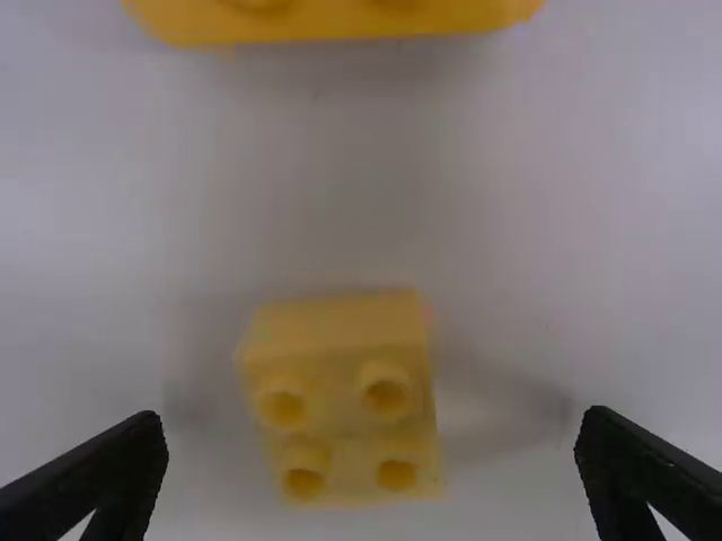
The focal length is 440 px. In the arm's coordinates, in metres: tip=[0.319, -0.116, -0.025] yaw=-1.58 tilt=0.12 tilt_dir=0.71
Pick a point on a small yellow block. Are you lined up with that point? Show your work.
Small yellow block: at (344, 395)
Going straight down, the gripper lands at: (372, 434)
Gap right in the image ≈ -0.002 m
Gap up in the image ≈ 0.023 m
Image right, in the arm's axes = (cos(yaw), sin(yaw)) = (cos(-1.58), sin(-1.58)) = (-0.009, -1.000)
Image up, in the arm's axes = (-sin(yaw), cos(yaw)) = (1.000, -0.009)
Move = gap right × image right + gap up × image up = -0.002 × (-0.009, -1.000) + 0.023 × (1.000, -0.009) = (0.023, 0.002) m
Target = tip + move = (0.319, -0.116) + (0.023, 0.002) = (0.342, -0.114) m
Length of the move = √(0.023² + 0.002²) = 0.023 m
Lined up (within 0.02 m)? 0.023 ≥ 0.02, so no
